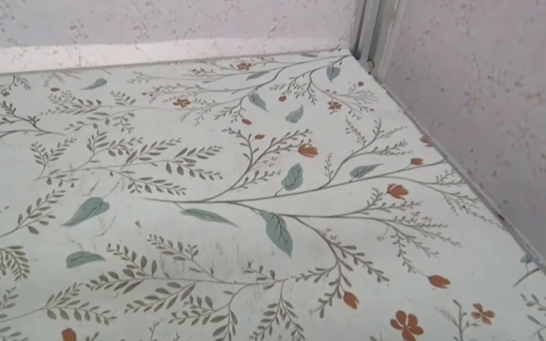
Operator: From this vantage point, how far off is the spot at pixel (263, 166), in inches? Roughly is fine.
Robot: Roughly 13 inches from the viewpoint.
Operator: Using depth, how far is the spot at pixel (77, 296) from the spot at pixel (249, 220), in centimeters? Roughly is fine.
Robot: Around 11 centimeters, point to point.
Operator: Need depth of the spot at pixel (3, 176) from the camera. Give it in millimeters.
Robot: 301 millimeters, roughly.
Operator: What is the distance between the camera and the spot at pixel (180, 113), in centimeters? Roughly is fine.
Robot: The spot at pixel (180, 113) sits about 38 centimeters away.
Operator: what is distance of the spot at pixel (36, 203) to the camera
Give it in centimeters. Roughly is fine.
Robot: The camera is 29 centimeters from the spot at pixel (36, 203).
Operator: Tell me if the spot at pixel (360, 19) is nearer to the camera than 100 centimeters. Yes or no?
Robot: yes
